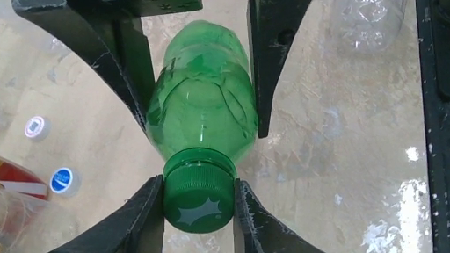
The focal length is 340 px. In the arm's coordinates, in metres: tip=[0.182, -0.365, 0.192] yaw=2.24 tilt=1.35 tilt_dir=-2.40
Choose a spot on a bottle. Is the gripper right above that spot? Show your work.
Bottle: pixel (203, 112)
Spot straight below the gripper: (198, 187)
Offset right in the picture ≈ 0.004 m
Offset up in the picture ≈ 0.035 m
Picture right, in the arm's axes = (cos(yaw), sin(yaw)) = (cos(2.24), sin(2.24)) = (-0.620, 0.784)
Picture up, in the arm's axes = (-sin(yaw), cos(yaw)) = (-0.784, -0.620)
Move = offset right × picture right + offset up × picture up = 0.004 × (-0.620, 0.784) + 0.035 × (-0.784, -0.620) = (-0.030, -0.019) m
Target = tip + move = (0.182, -0.365) + (-0.030, -0.019) = (0.152, -0.384) m
Distance to move = √((-0.030)² + (-0.019)²) = 0.036 m
Lined up (within 0.02 m)? 0.036 ≥ 0.02, so no
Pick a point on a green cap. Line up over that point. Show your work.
Green cap: pixel (199, 198)
Spot straight below the gripper: (198, 187)
Offset right in the picture ≈ 0.005 m
Offset up in the picture ≈ -0.009 m
Picture right, in the arm's axes = (cos(yaw), sin(yaw)) = (cos(2.24), sin(2.24)) = (-0.620, 0.784)
Picture up, in the arm's axes = (-sin(yaw), cos(yaw)) = (-0.784, -0.620)
Move = offset right × picture right + offset up × picture up = 0.005 × (-0.620, 0.784) + (-0.009) × (-0.784, -0.620) = (0.004, 0.009) m
Target = tip + move = (0.182, -0.365) + (0.004, 0.009) = (0.186, -0.356) m
Distance to move = √(0.004² + 0.009²) = 0.010 m
Lined up before the move (within 0.02 m)? 0.010 < 0.02, so yes
